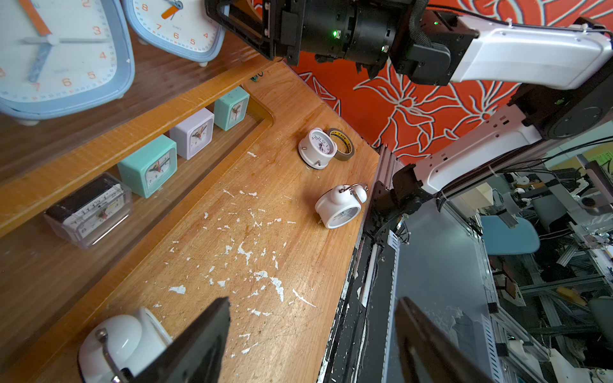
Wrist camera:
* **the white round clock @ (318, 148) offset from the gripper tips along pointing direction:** 17.0 inches
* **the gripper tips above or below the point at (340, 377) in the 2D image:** above
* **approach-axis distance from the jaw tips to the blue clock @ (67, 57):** 4.2 inches
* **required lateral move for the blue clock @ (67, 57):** left
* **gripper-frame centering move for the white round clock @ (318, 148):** right: 0.8 inches, down: 2.7 inches
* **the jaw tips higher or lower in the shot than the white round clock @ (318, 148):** lower
